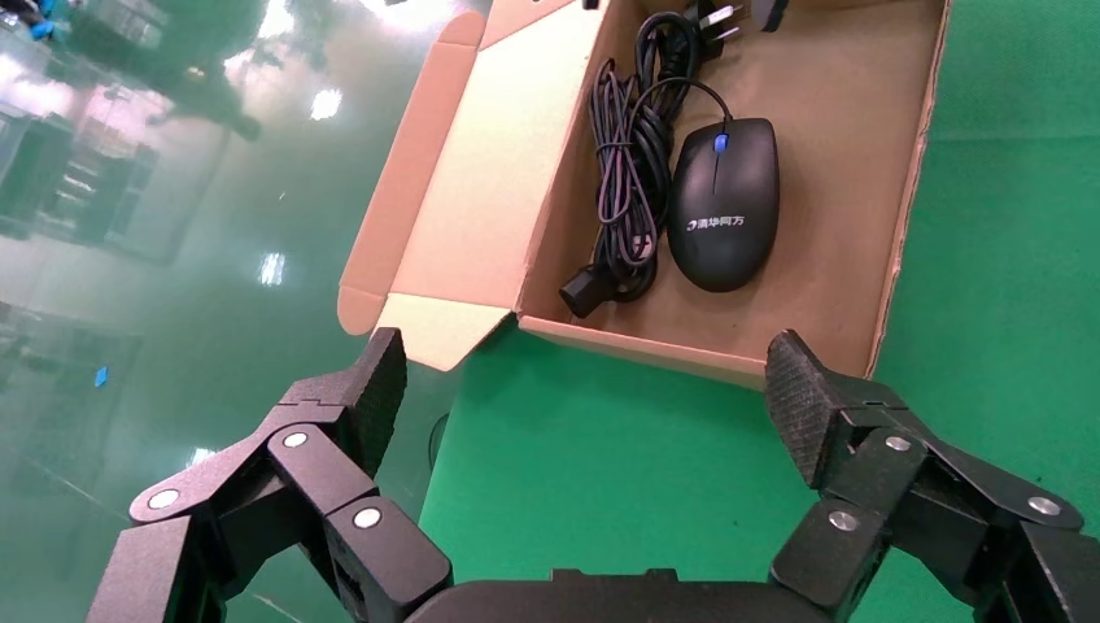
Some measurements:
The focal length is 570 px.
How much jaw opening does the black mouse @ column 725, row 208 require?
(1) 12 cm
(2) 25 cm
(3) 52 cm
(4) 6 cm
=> (4) 6 cm
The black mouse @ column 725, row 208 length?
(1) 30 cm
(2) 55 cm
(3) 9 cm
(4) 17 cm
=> (3) 9 cm
